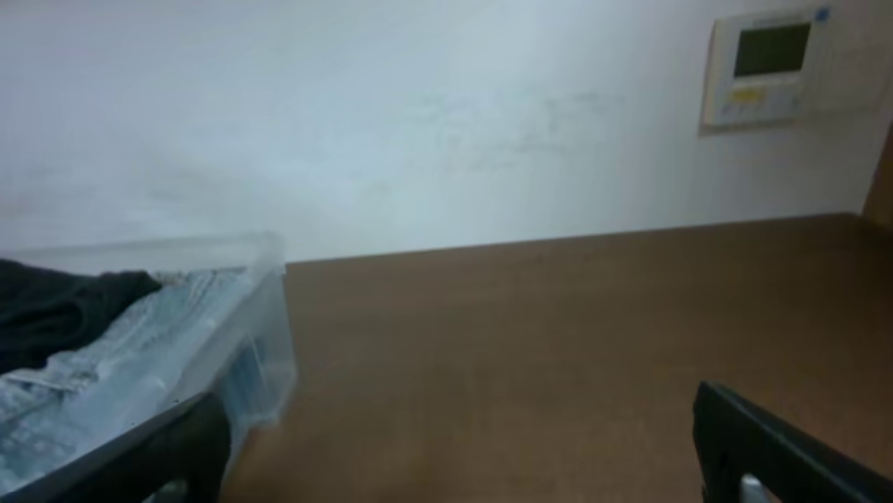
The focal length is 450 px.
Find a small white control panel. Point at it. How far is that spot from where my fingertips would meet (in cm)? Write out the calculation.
Where the fingertips would meet: at (441, 416), depth: about 9.5 cm
Small white control panel: at (763, 66), depth: about 53.7 cm
Forward = object depth - fingertip depth = 53.7 - 9.5 = 44.2 cm
Right of the fingertips: about 38.5 cm
Down from the fingertips: about -25.5 cm
Total distance = sqrt(forward^2 + right^2 + down^2) = sqrt(44.2^2 + 38.5^2 + (-25.5)^2) = 63.9 cm
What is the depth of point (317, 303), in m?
0.541
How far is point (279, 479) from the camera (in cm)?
32.0
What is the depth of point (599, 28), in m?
0.532
